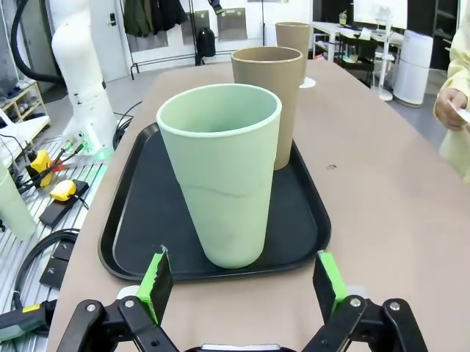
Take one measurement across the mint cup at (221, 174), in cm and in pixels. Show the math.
Actual size: about 7.2 cm
Edges: (173, 169), (272, 180)
Size in pixels = sqrt((272 - 173)^2 + (180 - 169)^2) = 100 px
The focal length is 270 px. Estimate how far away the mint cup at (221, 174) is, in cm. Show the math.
Depth = focal length * actual size / size in pixels = 270 * 7.2 / 100 = 19.4 cm
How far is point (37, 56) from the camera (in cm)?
373.9
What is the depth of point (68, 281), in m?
0.250
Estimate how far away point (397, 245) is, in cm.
26.2
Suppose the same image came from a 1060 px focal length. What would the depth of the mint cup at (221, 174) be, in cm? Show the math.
Depth = focal length * actual size / size in pixels = 1060 * 7.2 / 100 = 76.3 cm
